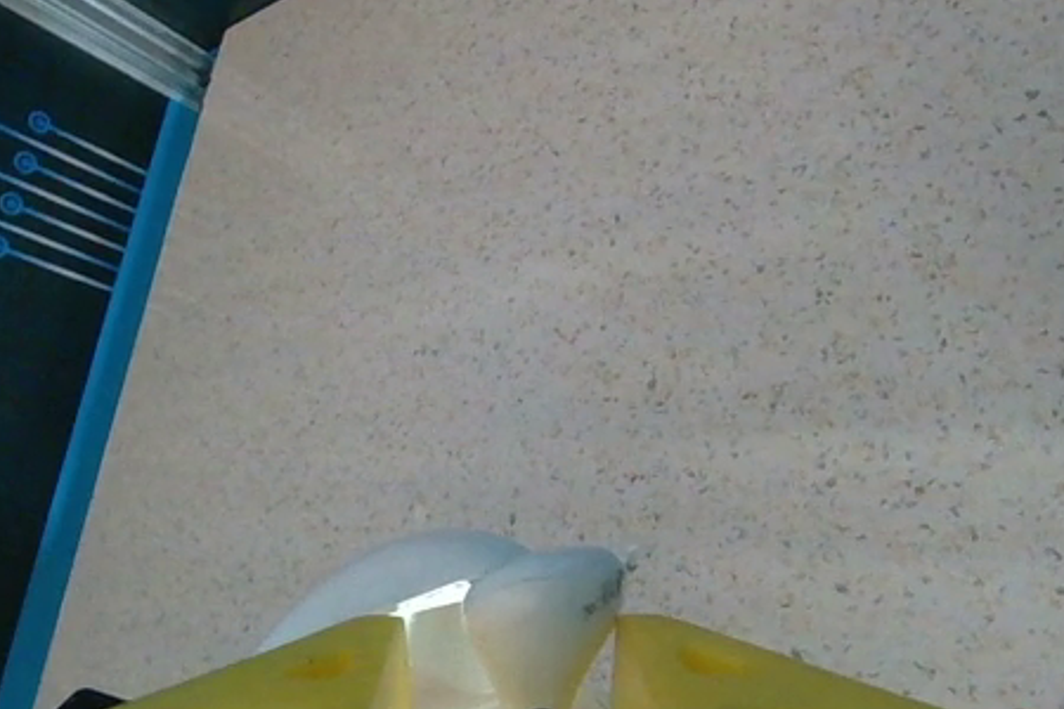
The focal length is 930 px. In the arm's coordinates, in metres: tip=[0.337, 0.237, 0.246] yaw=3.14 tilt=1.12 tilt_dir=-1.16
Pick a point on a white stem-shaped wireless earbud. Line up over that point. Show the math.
White stem-shaped wireless earbud: at (542, 615)
Going straight down, the gripper lands at: (509, 662)
Error right in the image ≈ 0.010 m
Error up in the image ≈ 0.002 m
Image right, in the arm's axes = (cos(yaw), sin(yaw)) = (cos(3.14), sin(3.14)) = (-1.000, 0.002)
Image up, in the arm's axes = (-sin(yaw), cos(yaw)) = (-0.002, -1.000)
Move = error right × image right + error up × image up = 0.010 × (-1.000, 0.002) + 0.002 × (-0.002, -1.000) = (-0.010, -0.002) m
New position = tip + move = (0.337, 0.237) + (-0.010, -0.002) = (0.327, 0.235) m
Length of the move = √((-0.010)² + (-0.002)²) = 0.010 m
Already lined up (within 0.02 m)? 0.010 < 0.02, so yes
